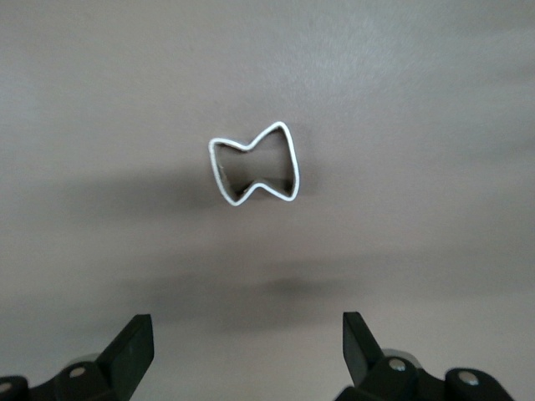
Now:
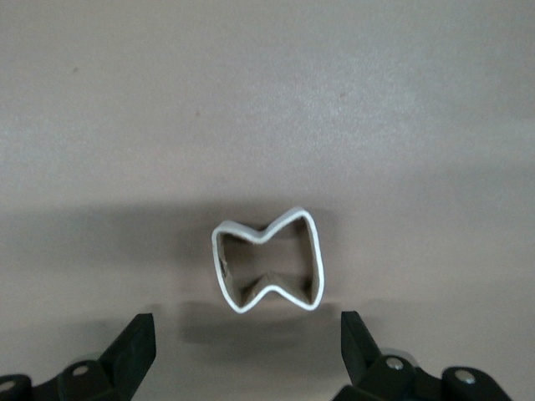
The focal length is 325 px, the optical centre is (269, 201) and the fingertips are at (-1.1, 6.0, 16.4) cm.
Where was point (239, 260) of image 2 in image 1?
[234, 168]
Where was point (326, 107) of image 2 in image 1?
[297, 35]
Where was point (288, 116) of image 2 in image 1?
[266, 45]
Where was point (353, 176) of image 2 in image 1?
[322, 94]
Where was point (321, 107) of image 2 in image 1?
[293, 35]
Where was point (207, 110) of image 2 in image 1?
[199, 44]
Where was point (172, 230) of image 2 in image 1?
[179, 148]
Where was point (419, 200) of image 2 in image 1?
[379, 111]
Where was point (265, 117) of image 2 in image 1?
[247, 47]
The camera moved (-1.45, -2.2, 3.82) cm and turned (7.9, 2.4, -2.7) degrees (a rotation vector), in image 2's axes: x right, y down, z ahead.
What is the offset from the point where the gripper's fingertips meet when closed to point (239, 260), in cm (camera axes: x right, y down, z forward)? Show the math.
Match in image 1: (234, 168)
Lens distortion: small
With the camera's turn undone = (234, 168) rotated by (-7.9, -2.4, 2.7) degrees = (221, 211)
Disparity in y = 211 − 260 = -49 px
Pixels from centre = 211 − 201 = 10 px
Depth = (focal length × move down − pixels from centre × move ahead) / disparity = (325 × (-2.2) − 10 × 3.82) / (-49) = (-715 − 38.2) / (-49) = -753.2 / (-49) = 15.4 cm
Right of the camera = (x − centre x) × depth / focal length = (239 − 269) × 15.4 / 325 = -1.4 cm
Down from the camera = (y − centre y) × depth / focal length = (260 − 201) × 15.4 / 325 = 2.8 cm
Offset = (right, down, depth) − fingertips = (-1.4, 2.8, 15.4) − (-1.1, 6.0, 16.4) = (-0.3, -3.2, -1.0) cm
Would closing now pinch that exact spot? no
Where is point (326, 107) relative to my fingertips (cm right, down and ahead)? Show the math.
Match in image 1: (297, 35)
Lens distortion: small
With the camera's turn undone = (297, 35) rotated by (-7.9, -2.4, 2.7) degrees = (288, 90)
Disparity in x = 288 − 326 = -38 px
Pixels from centre = 288 − 269 = 19 px
Depth = (focal length × move right − pixels from centre × move ahead) / disparity = (325 × (-1.45) − 19 × 3.82) / (-38) = (-471.25 − 72.58) / (-38) = -543.83 / (-38) = 14.3 cm
Right of the camera = (x − centre x) × depth / focal length = (326 − 269) × 14.3 / 325 = 2.5 cm
Down from the camera = (y − centre y) × depth / focal length = (107 − 201) × 14.3 / 325 = -4.1 cm
Offset = (right, down, depth) − fingertips = (2.5, -4.1, 14.3) − (-1.1, 6.0, 16.4) = (3.6, -10.1, -2.1) cm
Would closing now pinch that exact spot? no
